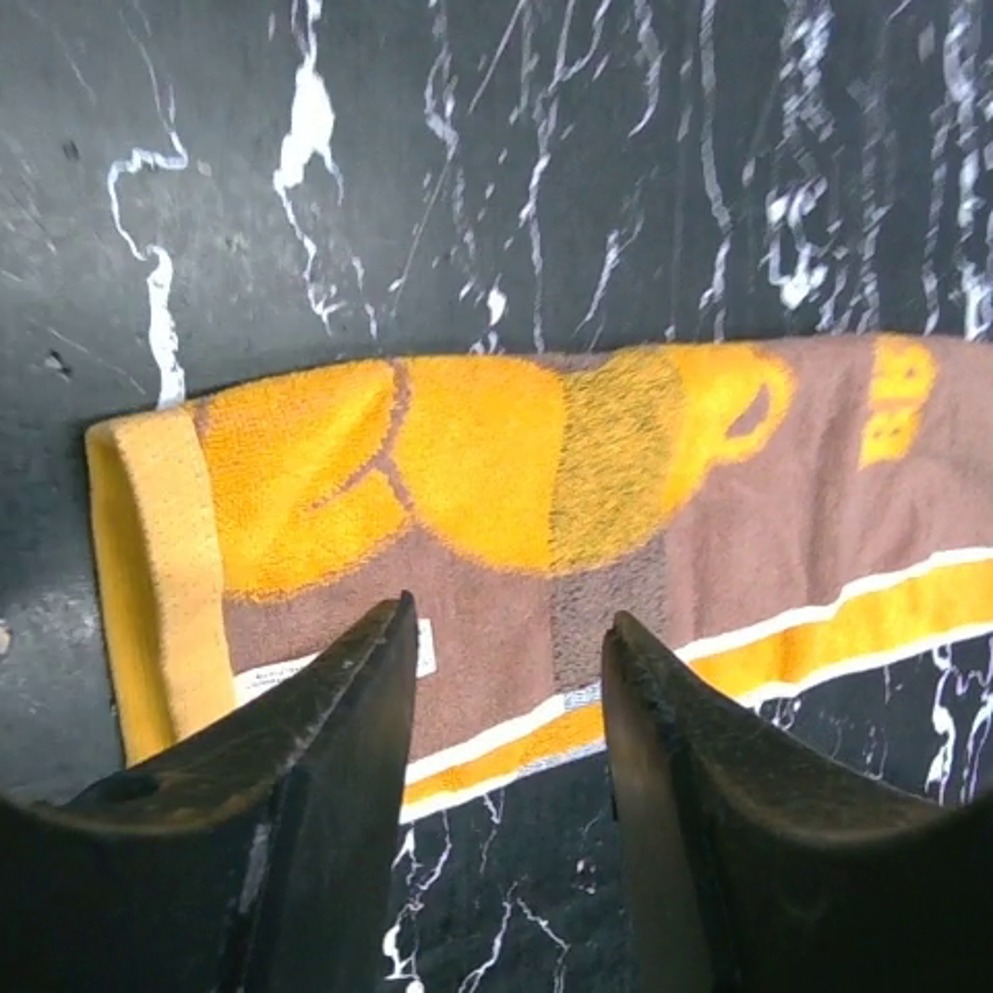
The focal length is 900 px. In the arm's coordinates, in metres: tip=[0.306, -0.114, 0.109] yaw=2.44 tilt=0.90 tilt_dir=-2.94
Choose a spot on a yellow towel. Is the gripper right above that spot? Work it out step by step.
Yellow towel: at (826, 497)
Going straight down, the gripper lands at: (300, 527)
Offset right in the image ≈ 0.212 m
Offset up in the image ≈ -0.019 m (measured parallel to the ground, though from here the point appears above the landing spot)
Image right, in the arm's axes = (cos(yaw), sin(yaw)) = (cos(2.44), sin(2.44)) = (-0.764, 0.645)
Image up, in the arm's axes = (-sin(yaw), cos(yaw)) = (-0.645, -0.764)
Move = offset right × image right + offset up × image up = 0.212 × (-0.764, 0.645) + (-0.019) × (-0.645, -0.764) = (-0.150, 0.151) m
Goal = tip + move = (0.306, -0.114) + (-0.150, 0.151) = (0.156, 0.037) m
Distance to move = √((-0.150)² + 0.151²) = 0.213 m
Lined up (within 0.02 m)? 0.213 ≥ 0.02, so no
